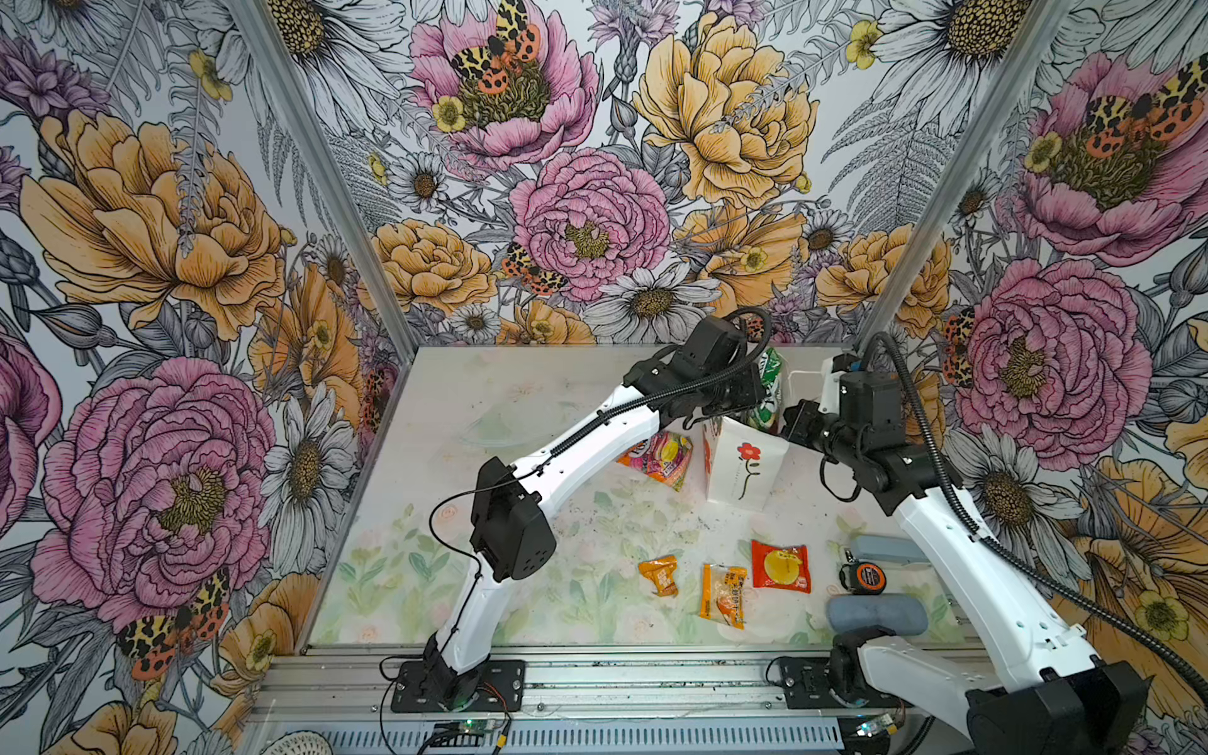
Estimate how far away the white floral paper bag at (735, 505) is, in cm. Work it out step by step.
Real size: about 10.4 cm
Endpoints: (708, 501), (762, 509)
Size in the image = sqrt((762 - 708)^2 + (509 - 501)^2) = 55 px
Focal length: about 480 px
Distance from the camera = focal length * real size / size in the image = 480 * 10.4 / 55 = 90.8 cm
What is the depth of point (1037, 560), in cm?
77.8
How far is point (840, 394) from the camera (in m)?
0.606
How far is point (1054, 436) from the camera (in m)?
0.745
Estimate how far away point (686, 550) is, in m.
0.898
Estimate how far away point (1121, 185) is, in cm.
64.5
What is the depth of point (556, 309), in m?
1.172
